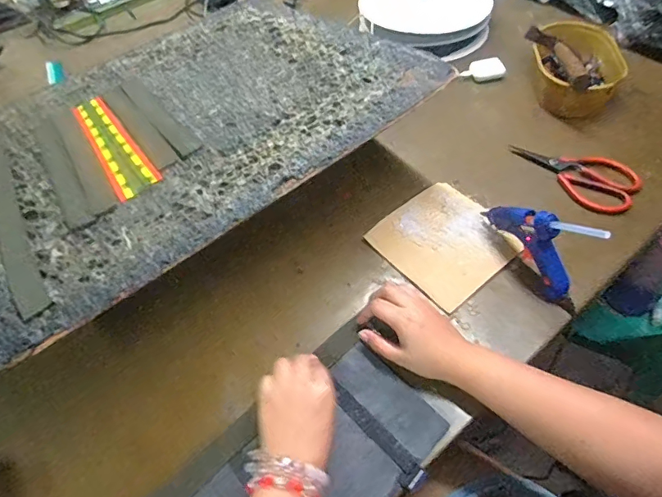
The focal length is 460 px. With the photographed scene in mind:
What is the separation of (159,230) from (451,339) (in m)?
0.318

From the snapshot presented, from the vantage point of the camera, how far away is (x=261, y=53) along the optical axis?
68.2 cm

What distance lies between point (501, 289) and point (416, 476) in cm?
24.4

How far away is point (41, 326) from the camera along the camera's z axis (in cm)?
41.6

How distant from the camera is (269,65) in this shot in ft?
2.133

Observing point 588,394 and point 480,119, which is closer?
point 588,394

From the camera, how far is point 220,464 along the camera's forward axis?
46.8cm

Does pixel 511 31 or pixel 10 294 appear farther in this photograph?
pixel 511 31

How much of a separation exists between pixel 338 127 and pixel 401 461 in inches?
14.06

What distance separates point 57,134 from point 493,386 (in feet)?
2.097

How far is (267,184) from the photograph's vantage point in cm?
47.5

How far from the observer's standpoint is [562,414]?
409 millimetres

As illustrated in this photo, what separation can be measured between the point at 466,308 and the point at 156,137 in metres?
0.434

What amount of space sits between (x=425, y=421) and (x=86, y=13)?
1153 millimetres

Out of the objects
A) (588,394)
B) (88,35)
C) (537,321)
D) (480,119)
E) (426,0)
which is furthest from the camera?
(88,35)

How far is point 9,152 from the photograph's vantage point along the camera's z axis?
0.633 metres

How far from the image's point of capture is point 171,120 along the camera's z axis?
1.942 ft

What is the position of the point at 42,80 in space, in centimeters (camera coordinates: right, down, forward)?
(-61.3, -35.6, 99.2)

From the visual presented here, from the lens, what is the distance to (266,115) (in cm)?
56.0

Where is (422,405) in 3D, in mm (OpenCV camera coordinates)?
(98, 167, 484)

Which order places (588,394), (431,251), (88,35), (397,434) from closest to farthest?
(588,394), (397,434), (431,251), (88,35)

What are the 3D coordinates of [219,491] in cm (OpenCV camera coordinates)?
(-10.9, 23.9, 45.3)

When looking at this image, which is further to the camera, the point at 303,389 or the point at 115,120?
the point at 115,120
